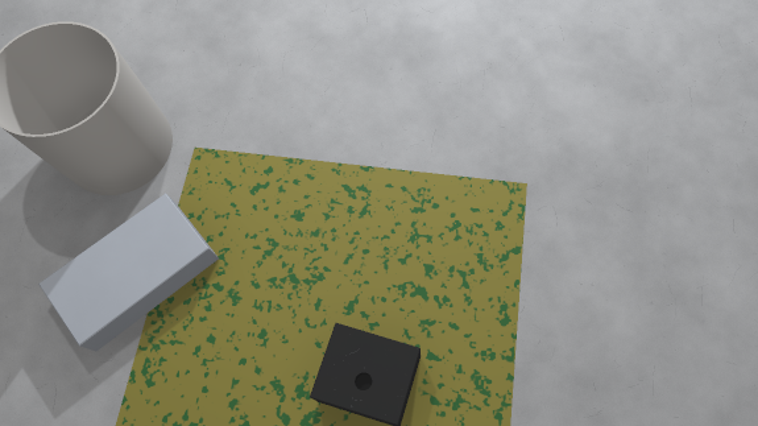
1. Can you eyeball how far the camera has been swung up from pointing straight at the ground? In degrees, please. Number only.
22
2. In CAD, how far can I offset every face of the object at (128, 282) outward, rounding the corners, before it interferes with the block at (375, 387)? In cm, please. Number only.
12
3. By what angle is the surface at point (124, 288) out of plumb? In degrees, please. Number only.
90
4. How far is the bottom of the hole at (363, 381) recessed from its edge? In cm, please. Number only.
1
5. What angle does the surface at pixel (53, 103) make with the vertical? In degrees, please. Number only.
1
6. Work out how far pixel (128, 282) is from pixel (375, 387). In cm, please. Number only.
21
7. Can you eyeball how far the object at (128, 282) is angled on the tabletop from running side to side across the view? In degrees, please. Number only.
40
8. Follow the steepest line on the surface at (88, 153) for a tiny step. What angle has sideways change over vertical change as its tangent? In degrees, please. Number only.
1
